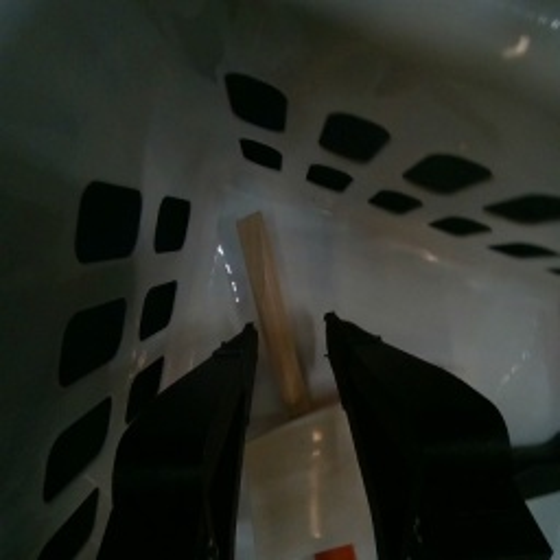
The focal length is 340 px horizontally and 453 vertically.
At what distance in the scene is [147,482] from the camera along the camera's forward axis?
2.71 inches

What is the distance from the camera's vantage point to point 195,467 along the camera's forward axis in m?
0.069

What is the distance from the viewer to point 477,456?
0.235 feet
